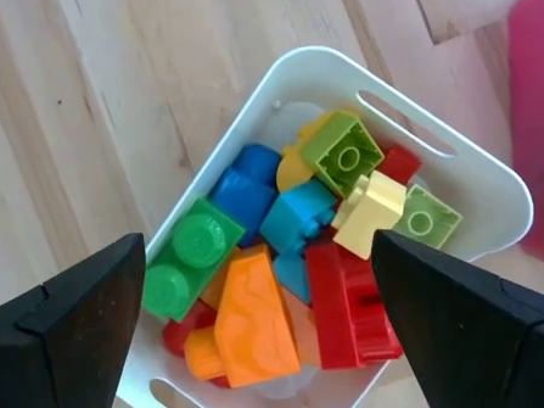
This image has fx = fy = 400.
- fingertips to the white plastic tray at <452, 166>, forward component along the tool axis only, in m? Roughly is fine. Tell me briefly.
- 0.10m along the approach axis.
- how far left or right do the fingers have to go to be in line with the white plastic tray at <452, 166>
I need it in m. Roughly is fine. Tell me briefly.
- That's 0.11m to the right.
